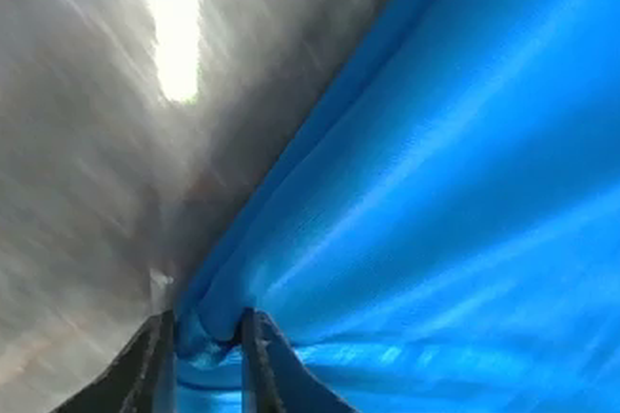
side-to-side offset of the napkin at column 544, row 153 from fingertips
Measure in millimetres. Just about 74 mm to the right.
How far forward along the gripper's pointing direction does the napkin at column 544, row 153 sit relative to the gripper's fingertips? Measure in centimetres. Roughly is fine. About 4 cm, forward only.
